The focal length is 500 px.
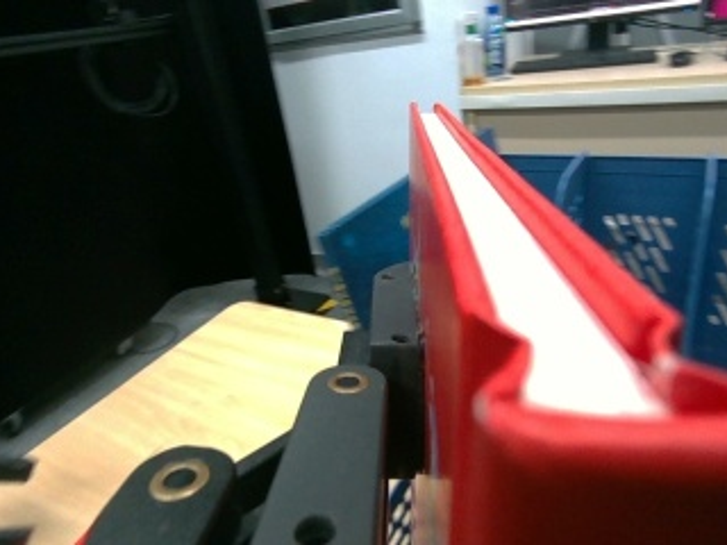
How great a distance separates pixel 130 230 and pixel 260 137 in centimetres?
52.7

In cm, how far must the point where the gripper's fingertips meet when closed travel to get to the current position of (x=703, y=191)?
31.6

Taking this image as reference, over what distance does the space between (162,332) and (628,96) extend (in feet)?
5.927

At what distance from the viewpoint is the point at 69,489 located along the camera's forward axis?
0.530 meters

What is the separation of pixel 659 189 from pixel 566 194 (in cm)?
8.8

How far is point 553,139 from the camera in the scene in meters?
1.422

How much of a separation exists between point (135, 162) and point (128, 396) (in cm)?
117.7

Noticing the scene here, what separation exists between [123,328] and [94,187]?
49.8cm

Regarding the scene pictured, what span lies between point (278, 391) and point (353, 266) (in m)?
0.385

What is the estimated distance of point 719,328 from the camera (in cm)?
36.3

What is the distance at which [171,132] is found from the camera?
5.549ft

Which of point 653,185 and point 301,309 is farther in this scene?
point 301,309

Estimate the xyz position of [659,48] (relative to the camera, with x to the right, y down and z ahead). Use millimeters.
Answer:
(982, -742, 1556)

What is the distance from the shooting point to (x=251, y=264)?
187.2 centimetres

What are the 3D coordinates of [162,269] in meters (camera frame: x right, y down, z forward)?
(-0.720, -0.012, 1.829)

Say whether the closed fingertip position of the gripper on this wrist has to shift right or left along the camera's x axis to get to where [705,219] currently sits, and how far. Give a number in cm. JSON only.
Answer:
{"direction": "right", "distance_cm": 18.2}

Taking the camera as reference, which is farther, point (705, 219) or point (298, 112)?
point (298, 112)

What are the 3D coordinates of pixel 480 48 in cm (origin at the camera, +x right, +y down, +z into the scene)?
(36.2, -69.0, 149.2)

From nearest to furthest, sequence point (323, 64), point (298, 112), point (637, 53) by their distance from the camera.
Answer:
point (637, 53)
point (323, 64)
point (298, 112)

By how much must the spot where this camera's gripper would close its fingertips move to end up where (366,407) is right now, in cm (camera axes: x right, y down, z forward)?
(-1.6, 1.3, -3.9)

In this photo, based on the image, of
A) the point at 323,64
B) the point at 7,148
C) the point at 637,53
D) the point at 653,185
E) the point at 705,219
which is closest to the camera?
the point at 705,219

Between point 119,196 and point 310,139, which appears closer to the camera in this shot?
point 119,196

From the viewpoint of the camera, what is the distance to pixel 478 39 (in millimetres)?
1477

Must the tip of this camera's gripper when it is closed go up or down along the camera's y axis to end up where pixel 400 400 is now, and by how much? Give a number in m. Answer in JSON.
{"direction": "down", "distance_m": 0.018}

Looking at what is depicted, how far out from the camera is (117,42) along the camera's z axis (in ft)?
4.860

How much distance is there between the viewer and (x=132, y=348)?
6.351 ft

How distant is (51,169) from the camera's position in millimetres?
1425
